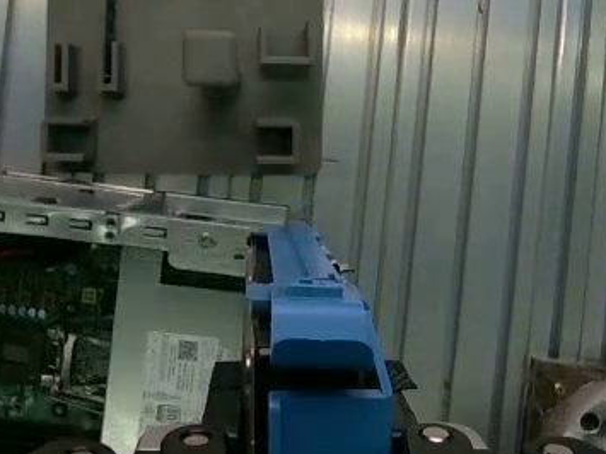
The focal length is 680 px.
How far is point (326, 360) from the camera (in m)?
0.121
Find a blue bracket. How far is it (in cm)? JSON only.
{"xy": [328, 446], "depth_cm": 11.7}
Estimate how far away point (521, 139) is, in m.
0.515
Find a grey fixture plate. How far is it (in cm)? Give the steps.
Location: (185, 2)
Opposite edges: (48, 29), (321, 29)
Span in pixels = 321 − 48 = 273 px
Actual span ≈ 20.5 cm
Depth = focal length × actual span ÷ span in pixels = 680 × 20.5 ÷ 273 = 51.1 cm
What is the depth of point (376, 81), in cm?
51.7
